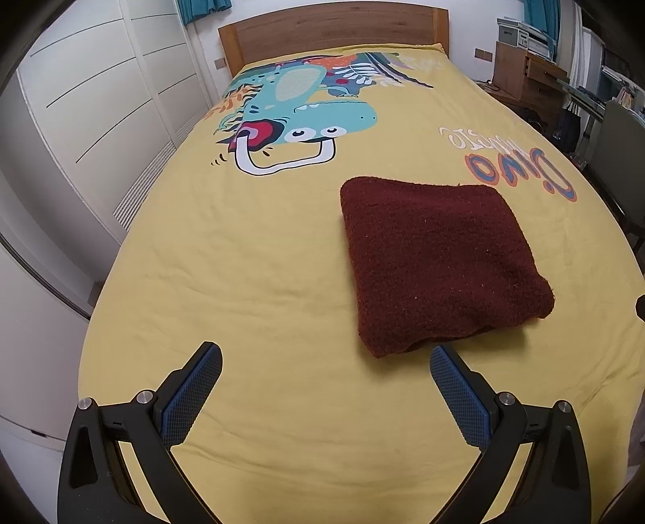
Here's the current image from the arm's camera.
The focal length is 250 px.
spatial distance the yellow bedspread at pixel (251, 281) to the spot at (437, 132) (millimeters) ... 566
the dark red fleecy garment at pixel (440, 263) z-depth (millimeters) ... 250
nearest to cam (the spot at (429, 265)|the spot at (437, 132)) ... spot at (429, 265)
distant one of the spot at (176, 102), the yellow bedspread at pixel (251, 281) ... spot at (176, 102)
